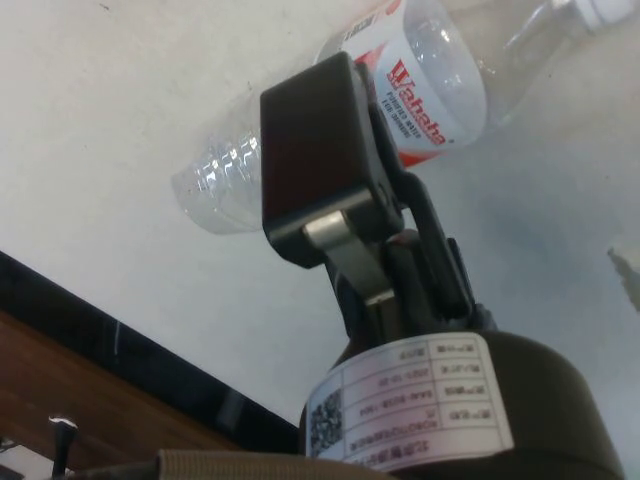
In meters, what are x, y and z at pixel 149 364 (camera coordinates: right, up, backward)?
(-0.190, -0.125, -0.673)

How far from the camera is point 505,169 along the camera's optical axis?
1.074 ft

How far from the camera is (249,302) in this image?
0.476 metres

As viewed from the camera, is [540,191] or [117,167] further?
[117,167]

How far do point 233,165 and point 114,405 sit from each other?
1.881 ft

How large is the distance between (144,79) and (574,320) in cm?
30.4

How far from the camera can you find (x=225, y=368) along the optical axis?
0.563m

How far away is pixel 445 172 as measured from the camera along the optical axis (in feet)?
1.112

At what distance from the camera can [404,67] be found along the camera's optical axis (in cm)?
23.5

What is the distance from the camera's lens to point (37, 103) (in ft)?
1.237

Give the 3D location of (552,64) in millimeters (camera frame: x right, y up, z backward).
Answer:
(105, 85, -280)

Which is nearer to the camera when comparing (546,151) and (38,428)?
(546,151)

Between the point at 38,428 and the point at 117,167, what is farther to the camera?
the point at 38,428

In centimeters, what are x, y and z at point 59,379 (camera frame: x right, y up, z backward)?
(-32.5, -15.9, -75.9)

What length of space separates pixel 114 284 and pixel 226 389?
0.208 meters

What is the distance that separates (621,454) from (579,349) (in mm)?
146

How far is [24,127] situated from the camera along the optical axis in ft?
1.297

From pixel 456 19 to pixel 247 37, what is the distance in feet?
0.393

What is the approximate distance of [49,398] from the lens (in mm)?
811

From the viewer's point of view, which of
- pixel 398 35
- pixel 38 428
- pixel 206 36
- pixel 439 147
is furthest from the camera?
pixel 38 428

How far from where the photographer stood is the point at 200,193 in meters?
0.315

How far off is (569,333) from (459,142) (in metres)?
0.214

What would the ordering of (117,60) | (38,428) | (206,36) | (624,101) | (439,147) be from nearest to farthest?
(439,147) → (624,101) → (206,36) → (117,60) → (38,428)
